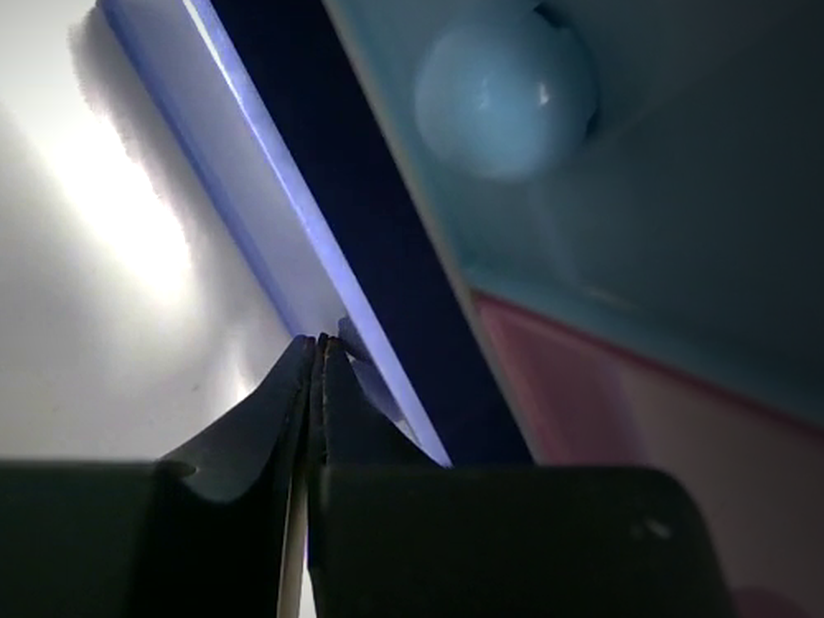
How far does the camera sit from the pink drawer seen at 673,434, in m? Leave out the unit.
0.086
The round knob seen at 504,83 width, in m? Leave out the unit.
0.019
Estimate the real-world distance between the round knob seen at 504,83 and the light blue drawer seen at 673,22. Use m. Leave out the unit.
0.016
